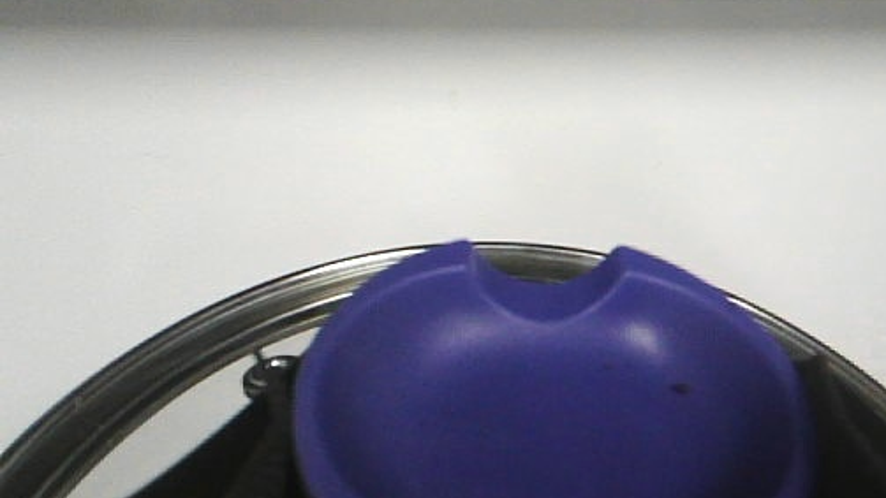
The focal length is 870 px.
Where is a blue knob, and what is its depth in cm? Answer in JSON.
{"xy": [576, 451], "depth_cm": 10.7}
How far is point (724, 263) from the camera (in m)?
0.466
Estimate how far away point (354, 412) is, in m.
0.101
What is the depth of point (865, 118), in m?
0.450
